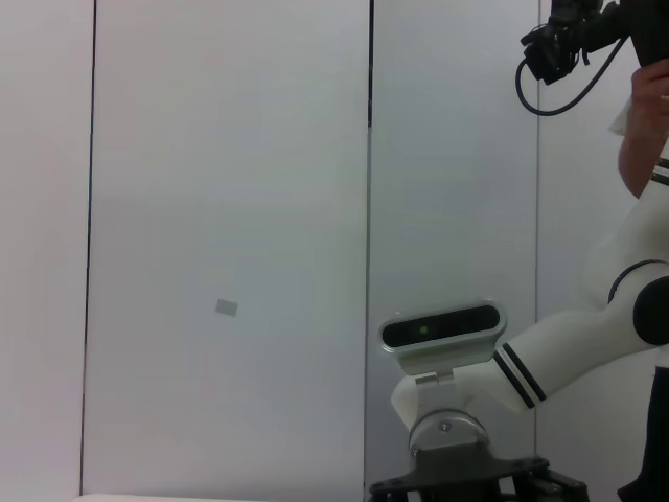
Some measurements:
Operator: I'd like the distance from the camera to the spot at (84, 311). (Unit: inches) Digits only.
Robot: 32.4
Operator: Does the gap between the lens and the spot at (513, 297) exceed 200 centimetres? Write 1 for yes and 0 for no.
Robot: 0
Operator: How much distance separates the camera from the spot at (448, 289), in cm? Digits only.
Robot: 114.5
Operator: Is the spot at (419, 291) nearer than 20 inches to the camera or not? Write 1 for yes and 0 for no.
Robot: 0
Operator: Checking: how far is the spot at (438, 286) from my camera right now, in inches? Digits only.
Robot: 45.1
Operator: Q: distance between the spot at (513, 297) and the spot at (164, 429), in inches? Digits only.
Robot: 25.4
